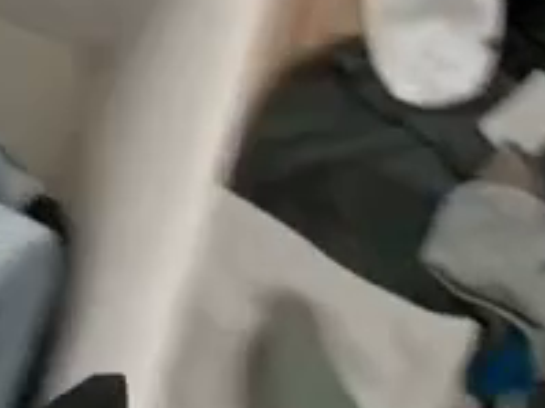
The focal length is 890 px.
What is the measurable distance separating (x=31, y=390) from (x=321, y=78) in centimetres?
26.7

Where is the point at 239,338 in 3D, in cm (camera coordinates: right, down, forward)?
(-1.8, 7.2, 47.0)

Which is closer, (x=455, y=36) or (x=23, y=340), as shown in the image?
(x=23, y=340)

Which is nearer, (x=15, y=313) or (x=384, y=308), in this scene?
(x=15, y=313)

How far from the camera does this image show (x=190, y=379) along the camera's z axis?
457mm

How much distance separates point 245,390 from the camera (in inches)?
18.52

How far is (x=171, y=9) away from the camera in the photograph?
0.350m

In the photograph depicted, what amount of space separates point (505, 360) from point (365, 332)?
3.11 inches

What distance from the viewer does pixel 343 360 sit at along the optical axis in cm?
47.4

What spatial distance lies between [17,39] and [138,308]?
250mm

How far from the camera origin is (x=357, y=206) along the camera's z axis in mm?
507

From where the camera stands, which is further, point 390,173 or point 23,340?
point 390,173

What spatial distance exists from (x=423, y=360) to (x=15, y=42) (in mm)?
270

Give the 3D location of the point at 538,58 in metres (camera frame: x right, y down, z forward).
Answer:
(0.158, -0.085, 0.541)

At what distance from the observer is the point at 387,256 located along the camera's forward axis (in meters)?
0.507

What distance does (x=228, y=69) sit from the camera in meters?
0.250

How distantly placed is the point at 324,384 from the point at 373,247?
89 millimetres

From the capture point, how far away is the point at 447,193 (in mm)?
514

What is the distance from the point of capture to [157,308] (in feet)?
0.757

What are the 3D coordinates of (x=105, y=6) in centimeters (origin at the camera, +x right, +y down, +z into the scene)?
(-7.7, -9.0, 41.7)

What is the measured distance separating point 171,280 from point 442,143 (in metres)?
0.319
